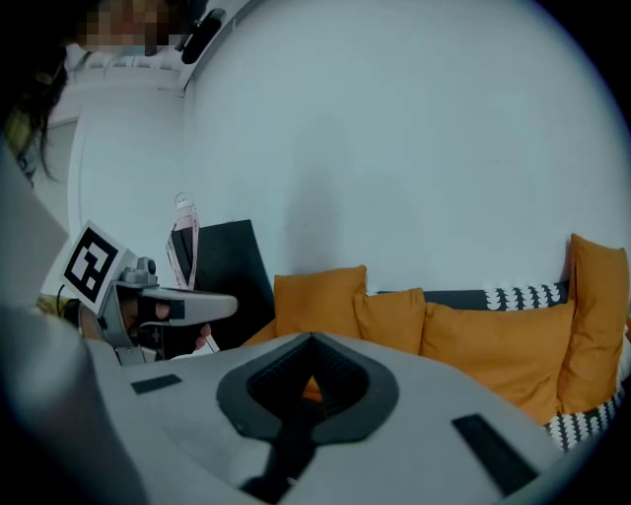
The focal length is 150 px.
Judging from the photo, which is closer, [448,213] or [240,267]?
[448,213]

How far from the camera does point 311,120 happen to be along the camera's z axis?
41.7cm

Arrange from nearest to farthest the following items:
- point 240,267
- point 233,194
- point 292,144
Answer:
point 292,144 → point 240,267 → point 233,194

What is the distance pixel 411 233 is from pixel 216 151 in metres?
1.17

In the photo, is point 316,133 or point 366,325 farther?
point 316,133

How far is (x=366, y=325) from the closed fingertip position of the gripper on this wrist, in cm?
32.8

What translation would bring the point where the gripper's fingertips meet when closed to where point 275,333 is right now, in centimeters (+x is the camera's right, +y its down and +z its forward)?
(-16.4, 27.5, 46.9)

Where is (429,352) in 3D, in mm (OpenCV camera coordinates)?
(283, 241, 280)

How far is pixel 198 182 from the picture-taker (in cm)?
98.7

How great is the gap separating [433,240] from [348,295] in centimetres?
29.1

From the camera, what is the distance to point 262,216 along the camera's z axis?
2.217 feet

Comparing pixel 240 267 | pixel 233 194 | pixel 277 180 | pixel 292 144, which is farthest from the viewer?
pixel 233 194

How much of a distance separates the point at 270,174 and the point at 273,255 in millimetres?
378

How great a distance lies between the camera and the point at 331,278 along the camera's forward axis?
465mm

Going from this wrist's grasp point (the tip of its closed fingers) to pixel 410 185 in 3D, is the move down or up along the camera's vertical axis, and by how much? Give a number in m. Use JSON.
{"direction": "up", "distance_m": 0.244}

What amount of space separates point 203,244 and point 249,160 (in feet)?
1.47

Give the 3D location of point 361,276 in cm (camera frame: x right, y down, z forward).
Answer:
(14.0, 6.4, 44.9)

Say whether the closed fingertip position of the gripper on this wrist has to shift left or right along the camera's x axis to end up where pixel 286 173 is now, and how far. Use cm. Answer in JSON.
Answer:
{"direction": "left", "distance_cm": 11.0}

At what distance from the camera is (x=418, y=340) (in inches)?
12.18

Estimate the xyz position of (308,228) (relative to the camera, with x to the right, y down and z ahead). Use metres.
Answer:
(-0.031, -0.107, 0.564)

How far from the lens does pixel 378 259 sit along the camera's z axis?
459 mm

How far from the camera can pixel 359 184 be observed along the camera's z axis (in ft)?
1.37

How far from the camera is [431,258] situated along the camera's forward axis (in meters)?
0.37

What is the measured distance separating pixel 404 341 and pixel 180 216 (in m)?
0.90

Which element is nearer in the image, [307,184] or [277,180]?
[307,184]

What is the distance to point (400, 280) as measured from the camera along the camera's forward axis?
0.44 m

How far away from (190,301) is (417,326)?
44.5 cm
